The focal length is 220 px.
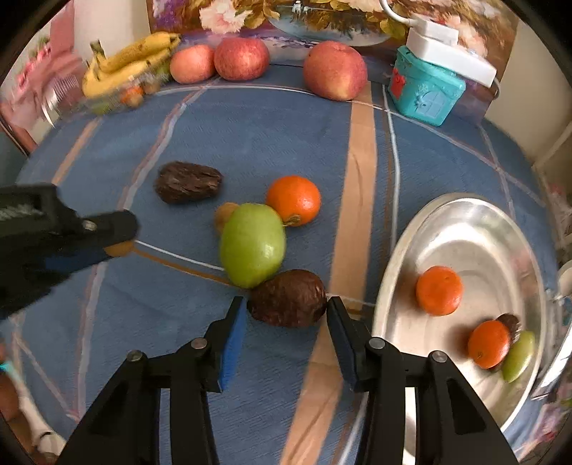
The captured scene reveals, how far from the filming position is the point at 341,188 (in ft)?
0.54

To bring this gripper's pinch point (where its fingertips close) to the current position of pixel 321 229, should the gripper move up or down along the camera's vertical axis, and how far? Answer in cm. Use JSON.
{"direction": "up", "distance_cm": 4.9}

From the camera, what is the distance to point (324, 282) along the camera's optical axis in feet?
0.47

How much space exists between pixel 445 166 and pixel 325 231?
0.16 metres

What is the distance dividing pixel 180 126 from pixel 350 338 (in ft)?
0.82

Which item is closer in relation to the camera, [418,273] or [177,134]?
[418,273]

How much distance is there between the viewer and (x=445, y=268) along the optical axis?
0.404ft

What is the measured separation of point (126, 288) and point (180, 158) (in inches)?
5.04

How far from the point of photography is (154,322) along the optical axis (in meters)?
0.13

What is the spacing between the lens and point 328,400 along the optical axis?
0.386ft

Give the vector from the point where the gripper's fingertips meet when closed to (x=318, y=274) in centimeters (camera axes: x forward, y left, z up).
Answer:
(1.7, -2.1, 1.8)

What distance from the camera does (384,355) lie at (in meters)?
0.07

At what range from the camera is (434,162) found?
0.18 m

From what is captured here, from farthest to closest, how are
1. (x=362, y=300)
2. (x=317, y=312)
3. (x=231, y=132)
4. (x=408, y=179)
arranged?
1. (x=231, y=132)
2. (x=408, y=179)
3. (x=362, y=300)
4. (x=317, y=312)

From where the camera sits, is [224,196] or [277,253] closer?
[277,253]

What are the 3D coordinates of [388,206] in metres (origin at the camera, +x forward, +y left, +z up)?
(0.159, -0.082, 0.031)

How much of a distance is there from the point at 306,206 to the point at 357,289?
65mm

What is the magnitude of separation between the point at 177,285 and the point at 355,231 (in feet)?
0.45

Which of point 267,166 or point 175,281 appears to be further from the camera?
point 267,166

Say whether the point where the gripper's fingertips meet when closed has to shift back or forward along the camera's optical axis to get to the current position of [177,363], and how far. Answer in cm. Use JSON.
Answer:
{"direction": "back", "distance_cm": 6.7}

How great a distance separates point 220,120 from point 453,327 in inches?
11.43

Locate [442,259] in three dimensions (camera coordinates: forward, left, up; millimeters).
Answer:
(146, -128, -11)

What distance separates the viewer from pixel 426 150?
7.16 inches

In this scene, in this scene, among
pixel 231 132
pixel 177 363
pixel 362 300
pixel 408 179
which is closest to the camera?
pixel 177 363

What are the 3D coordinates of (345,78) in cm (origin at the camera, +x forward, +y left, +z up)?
(17.4, -6.3, 17.6)

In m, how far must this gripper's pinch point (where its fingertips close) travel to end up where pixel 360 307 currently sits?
0.05

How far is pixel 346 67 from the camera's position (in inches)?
6.51
